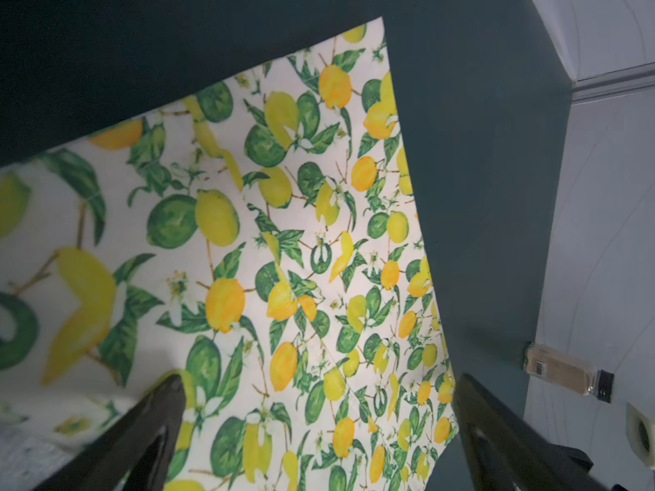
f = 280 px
Taking depth into account, what's the distance between the flat cloth at (269, 237) and the spot at pixel (181, 457)? A rough figure will do.
10cm.
What's the camera depth reading for the spot at pixel (471, 228)? A rough figure will do.
31cm.
distance the spot at pixel (492, 305) and the spot at pixel (91, 391)
A rough figure will do.
41cm.
what is distance of the spot at pixel (91, 391) to the camera
A rough figure will do.
10cm.
Relative to the camera, is the flat cloth at (269, 237) nearer than the spot at pixel (64, 384)? Reply YES or NO.
NO.
What depth does the camera see the spot at pixel (337, 370) at? A rough figure will do.
18cm.
Does the camera see the spot at pixel (131, 152) from a shorter distance than the spot at pixel (181, 457)? Reply YES or NO.
YES.
